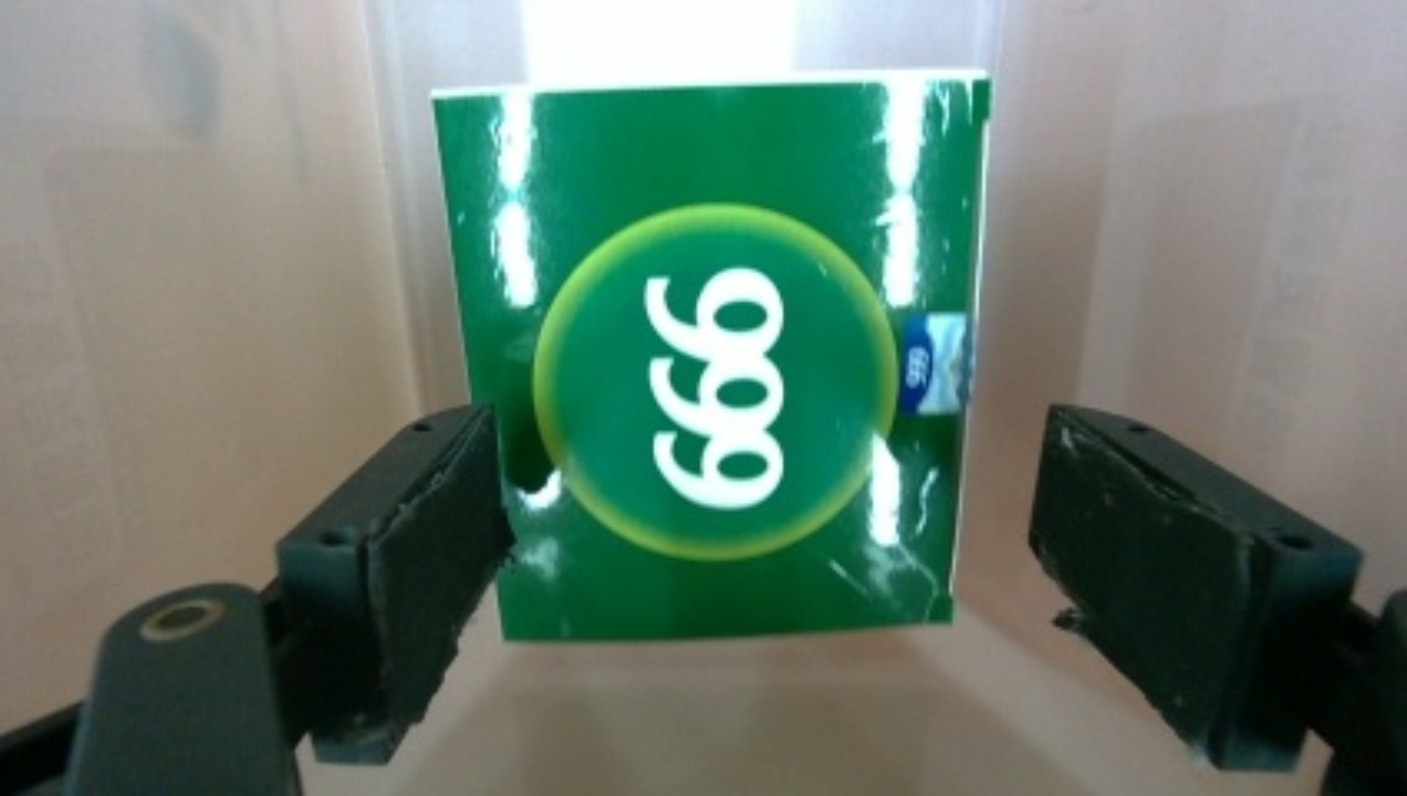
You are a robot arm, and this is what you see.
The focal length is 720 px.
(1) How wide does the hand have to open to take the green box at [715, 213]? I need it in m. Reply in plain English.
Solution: Looks like 0.070 metres.
